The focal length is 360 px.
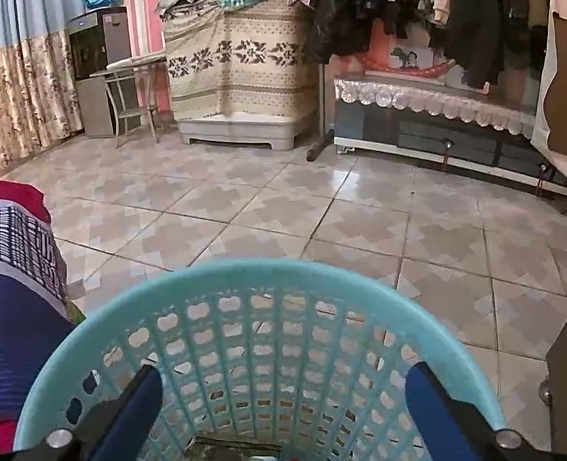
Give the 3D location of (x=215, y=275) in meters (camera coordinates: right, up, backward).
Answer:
(-0.046, -0.030, -0.239)

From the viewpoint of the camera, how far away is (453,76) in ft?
5.548

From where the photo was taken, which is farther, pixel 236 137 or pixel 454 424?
pixel 236 137

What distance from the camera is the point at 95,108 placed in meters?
2.371

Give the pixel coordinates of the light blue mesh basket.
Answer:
(142,328)

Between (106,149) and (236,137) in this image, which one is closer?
(236,137)

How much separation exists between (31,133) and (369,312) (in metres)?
2.929

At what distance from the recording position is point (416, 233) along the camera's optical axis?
1.193m

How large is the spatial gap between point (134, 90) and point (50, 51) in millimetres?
840

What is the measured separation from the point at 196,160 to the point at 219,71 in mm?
492

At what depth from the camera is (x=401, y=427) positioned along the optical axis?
21.8 cm

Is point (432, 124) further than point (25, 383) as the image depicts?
Yes

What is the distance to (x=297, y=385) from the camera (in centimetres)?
28.6

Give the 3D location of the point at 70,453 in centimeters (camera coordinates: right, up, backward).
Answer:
(-4.8, -4.9, -5.8)

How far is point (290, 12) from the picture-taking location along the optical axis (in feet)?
4.894

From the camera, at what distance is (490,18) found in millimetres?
1108

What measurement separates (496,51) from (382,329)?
1531mm

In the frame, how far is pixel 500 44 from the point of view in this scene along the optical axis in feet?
3.842
